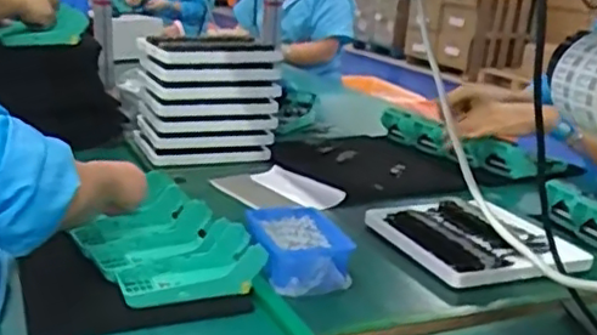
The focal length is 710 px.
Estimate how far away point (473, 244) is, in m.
0.955
